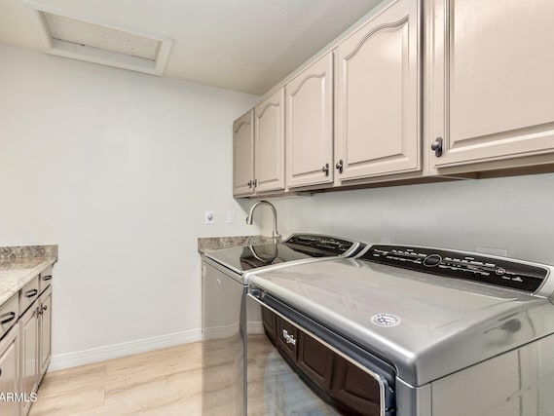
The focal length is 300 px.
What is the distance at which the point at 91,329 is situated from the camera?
7.92 feet

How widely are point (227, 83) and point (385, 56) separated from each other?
1857 mm

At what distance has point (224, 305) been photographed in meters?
1.47

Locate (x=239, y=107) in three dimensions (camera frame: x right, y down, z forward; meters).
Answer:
(-0.37, -0.99, 2.96)

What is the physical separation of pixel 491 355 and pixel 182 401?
1942 millimetres

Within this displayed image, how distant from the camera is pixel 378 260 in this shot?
1355 mm

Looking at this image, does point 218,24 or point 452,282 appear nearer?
point 452,282

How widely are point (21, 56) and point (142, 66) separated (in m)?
0.80

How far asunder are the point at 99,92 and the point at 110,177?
0.69 metres

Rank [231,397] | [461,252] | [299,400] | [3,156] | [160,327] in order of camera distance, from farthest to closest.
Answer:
1. [160,327]
2. [3,156]
3. [231,397]
4. [461,252]
5. [299,400]

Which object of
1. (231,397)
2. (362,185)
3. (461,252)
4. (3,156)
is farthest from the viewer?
(3,156)

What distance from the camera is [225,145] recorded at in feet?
9.51

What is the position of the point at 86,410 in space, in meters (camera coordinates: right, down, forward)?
(-1.17, 1.24, 1.86)

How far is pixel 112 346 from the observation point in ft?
8.14

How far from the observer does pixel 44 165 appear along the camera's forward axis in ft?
7.45

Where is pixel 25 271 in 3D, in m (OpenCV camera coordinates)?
(-1.50, 0.38, 1.81)

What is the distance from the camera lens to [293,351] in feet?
2.98

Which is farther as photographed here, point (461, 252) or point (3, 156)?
point (3, 156)

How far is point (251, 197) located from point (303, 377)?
80.1 inches

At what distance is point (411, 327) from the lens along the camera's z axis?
25.3 inches

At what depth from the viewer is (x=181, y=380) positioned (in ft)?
7.18

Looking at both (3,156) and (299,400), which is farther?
(3,156)

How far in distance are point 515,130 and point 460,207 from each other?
1.72 feet
